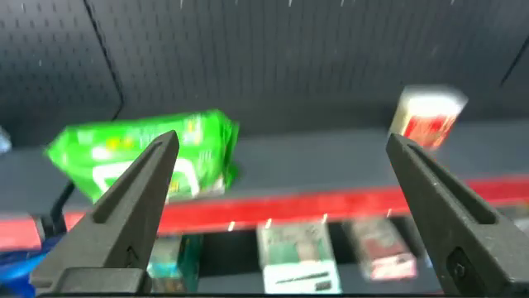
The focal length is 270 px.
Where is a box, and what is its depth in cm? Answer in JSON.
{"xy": [296, 257], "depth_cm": 68.8}
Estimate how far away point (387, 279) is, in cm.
69.2
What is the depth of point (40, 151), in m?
0.489
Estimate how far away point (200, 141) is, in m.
0.317
